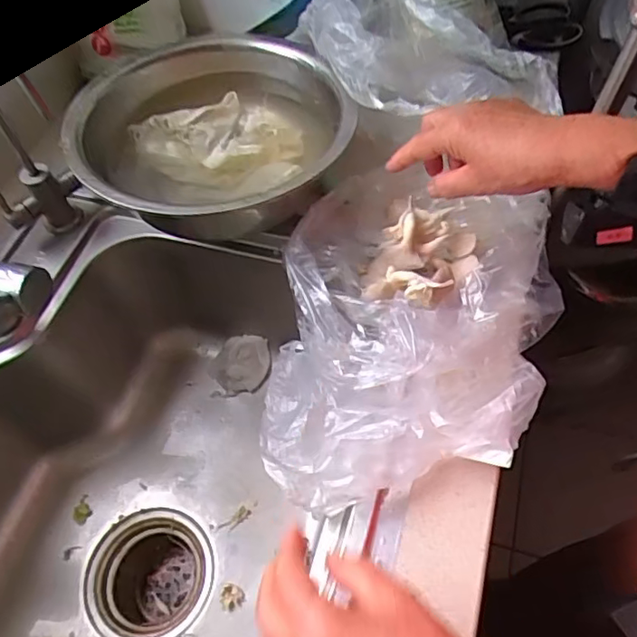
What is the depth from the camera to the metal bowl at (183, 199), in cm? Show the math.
Opposite edges: (61, 129), (356, 129)
Real size parallel to the image plane ≈ 29.4 cm
Apparent size = 356 - 61 = 295 px
Focal length ≈ 580 px
Depth = focal length × real size / apparent size = 580 × 29.4 / 295 = 57.8 cm
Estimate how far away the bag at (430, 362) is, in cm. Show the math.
Opposite edges: (408, 168), (405, 487)
Real size parallel to the image plane ≈ 27.3 cm
Apparent size = √((408 - 405)² + (487 - 168)²) = 319 px
Depth = focal length × real size / apparent size = 580 × 27.3 / 319 = 49.6 cm
